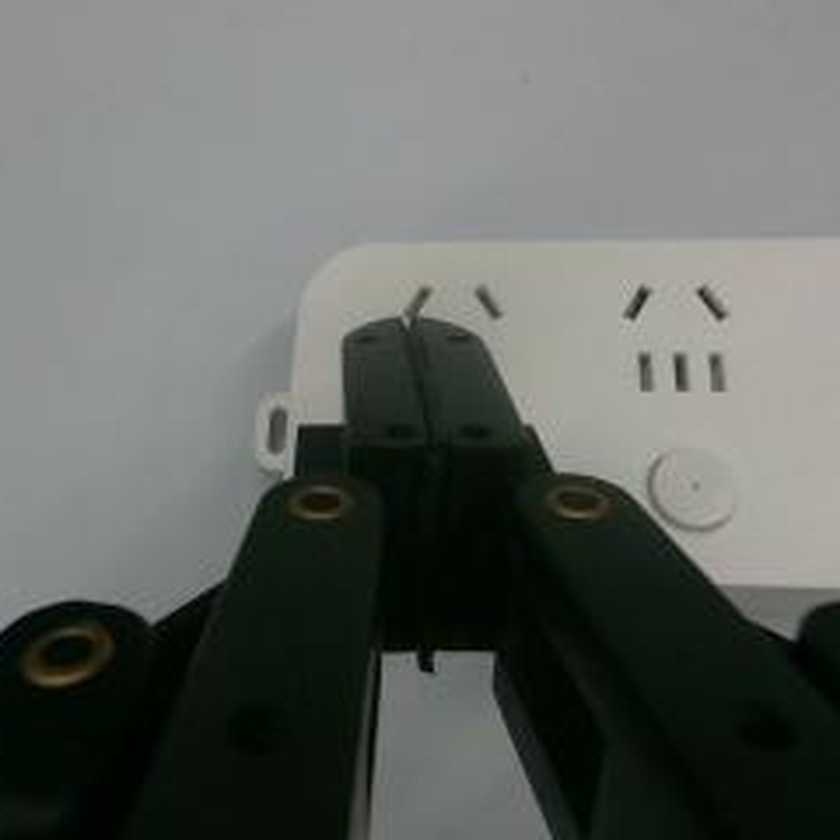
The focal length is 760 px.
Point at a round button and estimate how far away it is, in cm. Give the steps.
Position in the image: (691, 481)
Edges: (652, 490), (736, 490)
Span in the image = 736 − 652 = 84 px
Real span ≈ 1.4 cm
Distance = focal length × real span / span in the image = 760 × 1.4 / 84 = 12.7 cm
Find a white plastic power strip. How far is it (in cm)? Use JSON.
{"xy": [824, 393], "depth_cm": 13.6}
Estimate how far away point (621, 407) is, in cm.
13.9
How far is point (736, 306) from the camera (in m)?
0.143
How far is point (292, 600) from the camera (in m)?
0.063
